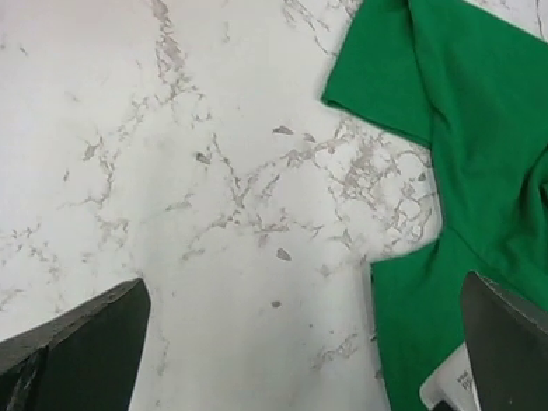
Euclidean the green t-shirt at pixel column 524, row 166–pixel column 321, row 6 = 0.20 meters.
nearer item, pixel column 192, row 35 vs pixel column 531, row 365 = Pixel column 531, row 365.
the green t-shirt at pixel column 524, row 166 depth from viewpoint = 0.42 meters.
